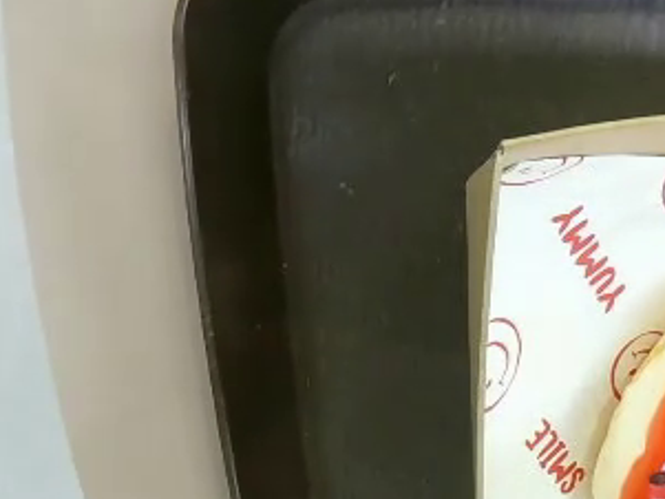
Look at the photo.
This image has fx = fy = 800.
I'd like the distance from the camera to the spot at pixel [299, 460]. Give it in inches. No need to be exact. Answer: Looks like 10 inches.
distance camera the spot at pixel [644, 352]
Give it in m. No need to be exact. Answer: That's 0.15 meters.
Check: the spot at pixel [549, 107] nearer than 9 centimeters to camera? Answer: no
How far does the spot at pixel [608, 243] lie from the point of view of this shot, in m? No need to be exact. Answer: That's 0.14 meters.
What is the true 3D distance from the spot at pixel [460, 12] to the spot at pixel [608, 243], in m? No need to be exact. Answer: 0.10 meters
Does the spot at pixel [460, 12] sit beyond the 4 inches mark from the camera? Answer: yes
